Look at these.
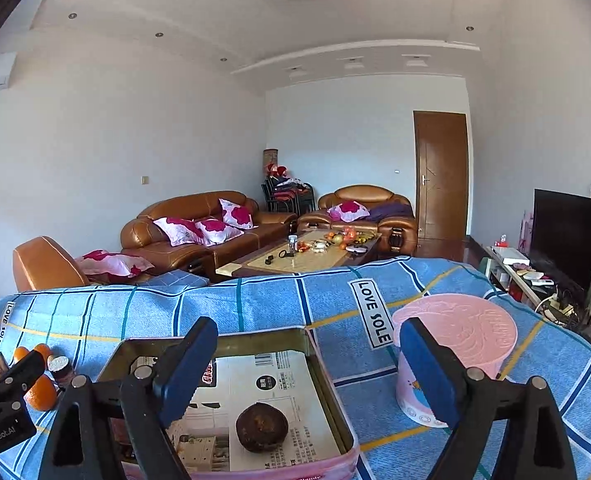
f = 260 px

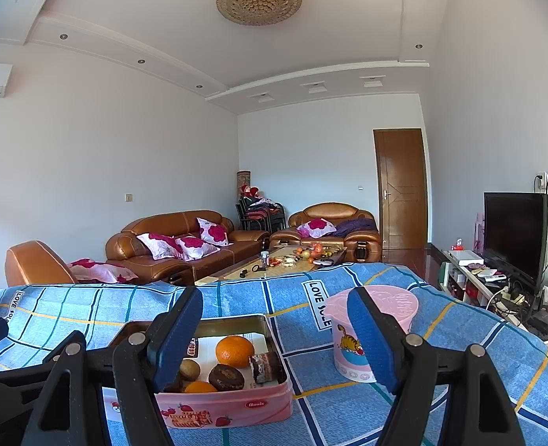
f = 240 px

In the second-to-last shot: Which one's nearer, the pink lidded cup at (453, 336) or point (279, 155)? The pink lidded cup at (453, 336)
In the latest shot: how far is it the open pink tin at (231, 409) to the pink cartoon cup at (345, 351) Around 0.13 m
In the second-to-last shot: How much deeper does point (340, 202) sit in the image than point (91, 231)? Around 1.86 m
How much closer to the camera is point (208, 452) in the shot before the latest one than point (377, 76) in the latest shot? 2.86 m
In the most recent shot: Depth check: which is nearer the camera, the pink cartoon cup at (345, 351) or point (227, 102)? The pink cartoon cup at (345, 351)
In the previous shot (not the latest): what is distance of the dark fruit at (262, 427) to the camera Around 0.14 m
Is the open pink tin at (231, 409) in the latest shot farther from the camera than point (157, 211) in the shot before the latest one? Nope
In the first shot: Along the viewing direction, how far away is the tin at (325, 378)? Around 0.17 m
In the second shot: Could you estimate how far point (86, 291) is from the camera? Around 0.34 m
